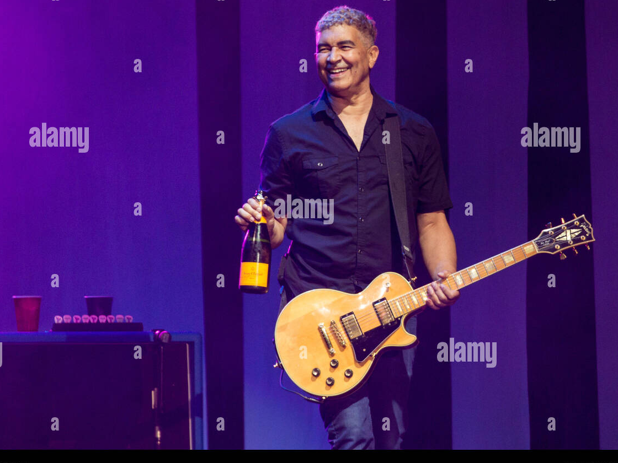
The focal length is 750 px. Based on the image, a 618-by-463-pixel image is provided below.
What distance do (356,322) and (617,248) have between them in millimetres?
1807

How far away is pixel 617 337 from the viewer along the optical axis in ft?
13.3

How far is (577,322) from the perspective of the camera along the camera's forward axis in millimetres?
4042

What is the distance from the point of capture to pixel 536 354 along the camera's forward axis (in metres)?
4.06

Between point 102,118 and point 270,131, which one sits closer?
point 270,131

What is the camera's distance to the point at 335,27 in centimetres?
324

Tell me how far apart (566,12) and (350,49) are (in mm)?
1591

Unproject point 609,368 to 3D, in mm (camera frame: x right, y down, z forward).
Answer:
(1607, 734, 4042)

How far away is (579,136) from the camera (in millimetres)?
4094

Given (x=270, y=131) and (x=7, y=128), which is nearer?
(x=270, y=131)

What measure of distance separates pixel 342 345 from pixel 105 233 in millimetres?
1758

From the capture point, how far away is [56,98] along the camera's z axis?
13.8ft

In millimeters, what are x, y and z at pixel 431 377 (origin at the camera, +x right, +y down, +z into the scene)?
(657, 785, 4059)

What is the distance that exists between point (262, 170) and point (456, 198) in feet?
4.14

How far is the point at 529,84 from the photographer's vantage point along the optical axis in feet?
13.5

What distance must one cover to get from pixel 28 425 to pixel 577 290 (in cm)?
281

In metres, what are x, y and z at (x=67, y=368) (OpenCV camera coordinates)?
(-1.05, 0.59, 3.26)

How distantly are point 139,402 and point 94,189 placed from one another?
142cm

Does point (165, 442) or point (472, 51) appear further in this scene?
point (472, 51)

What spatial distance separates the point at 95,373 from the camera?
10.7ft

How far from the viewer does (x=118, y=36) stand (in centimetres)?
421
